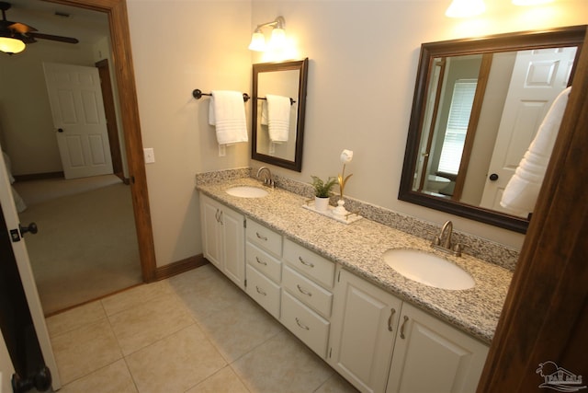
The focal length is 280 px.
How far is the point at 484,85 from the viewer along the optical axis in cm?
129

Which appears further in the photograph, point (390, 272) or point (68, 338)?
point (68, 338)

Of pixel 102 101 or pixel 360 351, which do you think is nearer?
pixel 360 351

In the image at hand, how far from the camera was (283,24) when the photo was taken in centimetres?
212

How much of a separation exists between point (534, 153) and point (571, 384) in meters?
0.54

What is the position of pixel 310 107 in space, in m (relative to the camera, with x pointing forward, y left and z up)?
(2.06, -0.12, 0.65)

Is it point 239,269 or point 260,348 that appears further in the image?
point 239,269

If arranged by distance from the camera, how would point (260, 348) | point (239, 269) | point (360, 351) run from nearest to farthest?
point (360, 351) → point (260, 348) → point (239, 269)

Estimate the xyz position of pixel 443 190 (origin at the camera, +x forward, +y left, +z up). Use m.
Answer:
(1.49, -0.79, 0.03)

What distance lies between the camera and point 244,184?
2.51m

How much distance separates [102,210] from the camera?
3.87 m

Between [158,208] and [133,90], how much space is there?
90 cm

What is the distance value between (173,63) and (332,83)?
46.7 inches

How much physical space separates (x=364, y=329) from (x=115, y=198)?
435 centimetres

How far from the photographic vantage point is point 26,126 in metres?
4.83

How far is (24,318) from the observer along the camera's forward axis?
59.1 inches

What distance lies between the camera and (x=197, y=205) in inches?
98.5

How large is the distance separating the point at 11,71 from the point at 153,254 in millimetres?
4753

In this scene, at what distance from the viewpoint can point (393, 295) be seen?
46.3 inches

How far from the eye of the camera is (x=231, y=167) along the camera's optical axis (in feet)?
8.57

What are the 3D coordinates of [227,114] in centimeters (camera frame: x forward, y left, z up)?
(230, 54, 67)

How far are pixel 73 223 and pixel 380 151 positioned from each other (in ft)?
12.2

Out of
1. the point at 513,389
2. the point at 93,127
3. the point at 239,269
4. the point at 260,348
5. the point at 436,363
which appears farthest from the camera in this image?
the point at 93,127
